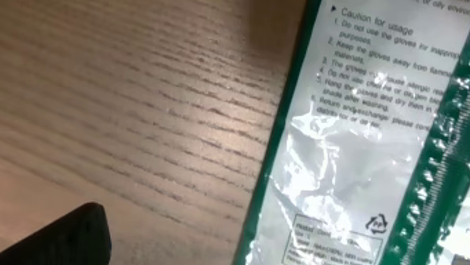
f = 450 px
**Question for the scene: gripper goes 3 centimetres ahead in its facing direction — is the glove packet at (466,71) still beyond it?
(A) Yes (B) No**
(A)

**What up/down adjustment of the end effector, in its own frame, centers it on the glove packet at (466,71)? Give it in cm.**
0.7 centimetres up.

**What lateral offset do the fingertips have to make up to be aligned with the glove packet at (466,71)?
(A) 6.0 centimetres left (B) 6.0 centimetres right**
(B)

